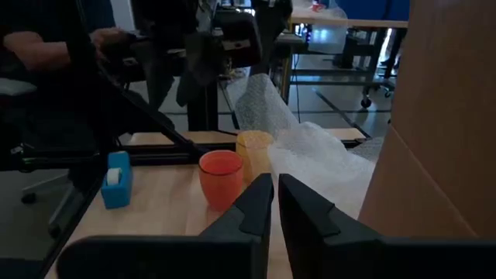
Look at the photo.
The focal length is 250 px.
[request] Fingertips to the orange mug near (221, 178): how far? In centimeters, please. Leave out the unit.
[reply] 36.4
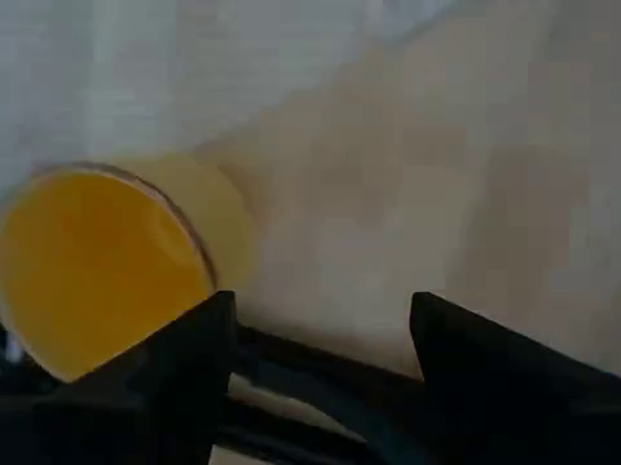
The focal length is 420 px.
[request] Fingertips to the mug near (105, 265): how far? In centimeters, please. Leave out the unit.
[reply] 12.6
